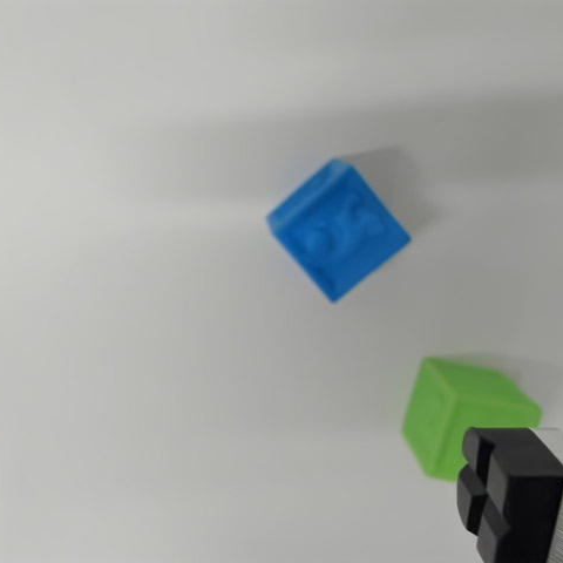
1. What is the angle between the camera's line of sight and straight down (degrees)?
about 15°
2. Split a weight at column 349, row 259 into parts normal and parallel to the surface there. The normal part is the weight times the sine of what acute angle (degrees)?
about 86°
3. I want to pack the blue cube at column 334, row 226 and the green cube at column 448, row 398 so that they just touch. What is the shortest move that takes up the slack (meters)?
about 0.08 m
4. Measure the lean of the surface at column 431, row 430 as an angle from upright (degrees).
about 3°
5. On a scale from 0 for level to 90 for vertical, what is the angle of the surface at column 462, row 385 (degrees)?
about 88°
